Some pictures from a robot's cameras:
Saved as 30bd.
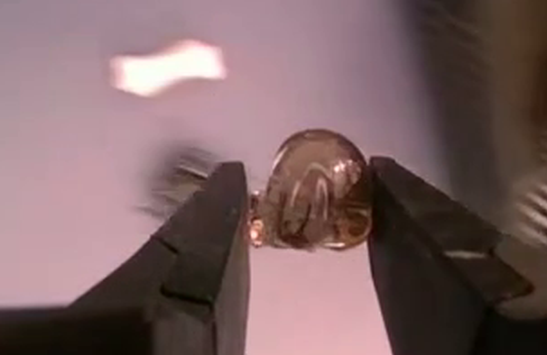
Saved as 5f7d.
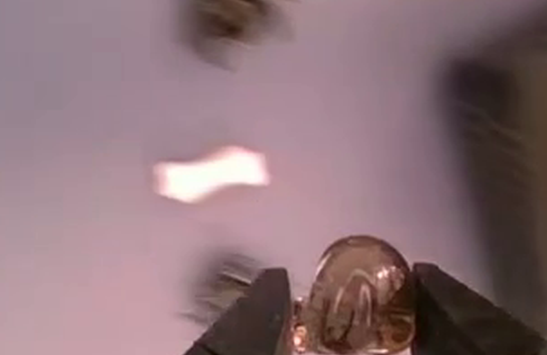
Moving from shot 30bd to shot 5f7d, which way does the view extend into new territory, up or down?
Up.
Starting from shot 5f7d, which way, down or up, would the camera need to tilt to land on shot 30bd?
Down.
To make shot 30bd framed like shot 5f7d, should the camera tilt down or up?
Up.
